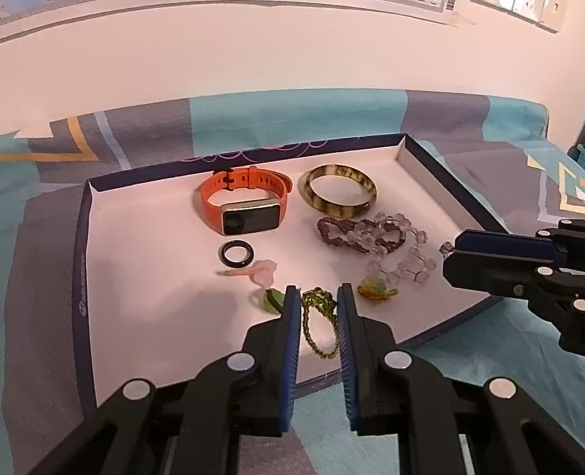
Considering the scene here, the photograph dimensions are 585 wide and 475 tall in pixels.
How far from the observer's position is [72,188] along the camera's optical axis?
10.09 inches

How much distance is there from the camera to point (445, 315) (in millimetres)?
211

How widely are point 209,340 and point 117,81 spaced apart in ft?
0.811

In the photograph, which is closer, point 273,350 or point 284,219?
point 273,350

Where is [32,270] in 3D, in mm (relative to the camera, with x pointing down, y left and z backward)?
(29, 191, -197)

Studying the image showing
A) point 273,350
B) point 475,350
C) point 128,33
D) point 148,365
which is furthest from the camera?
point 128,33

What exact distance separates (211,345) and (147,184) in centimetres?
13.9

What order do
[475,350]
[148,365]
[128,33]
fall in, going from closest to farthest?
[148,365] < [475,350] < [128,33]

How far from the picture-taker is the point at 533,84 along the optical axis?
0.453 meters

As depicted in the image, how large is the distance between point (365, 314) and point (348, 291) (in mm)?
102

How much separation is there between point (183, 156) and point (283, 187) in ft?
0.424

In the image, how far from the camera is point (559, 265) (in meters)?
0.130

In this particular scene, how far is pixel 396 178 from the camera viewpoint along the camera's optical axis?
31.4 centimetres

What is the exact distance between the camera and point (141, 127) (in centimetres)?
28.7

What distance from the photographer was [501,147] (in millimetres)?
390

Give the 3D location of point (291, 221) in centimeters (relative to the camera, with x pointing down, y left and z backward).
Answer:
(-1.2, 0.1, -25.8)

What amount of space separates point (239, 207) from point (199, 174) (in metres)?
0.060

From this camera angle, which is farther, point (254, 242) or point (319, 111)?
point (319, 111)

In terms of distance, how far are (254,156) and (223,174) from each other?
2.9cm

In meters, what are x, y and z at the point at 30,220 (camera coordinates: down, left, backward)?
(-0.008, 0.221, -0.225)

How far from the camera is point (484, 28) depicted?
0.349 m

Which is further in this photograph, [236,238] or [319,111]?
[319,111]

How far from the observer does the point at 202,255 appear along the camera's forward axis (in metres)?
0.228
